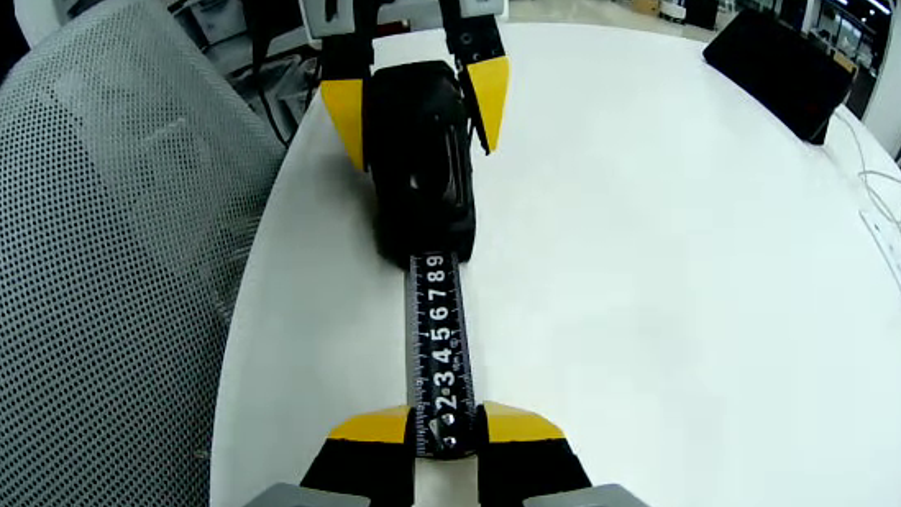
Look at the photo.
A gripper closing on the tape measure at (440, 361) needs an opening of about 2.4 cm.
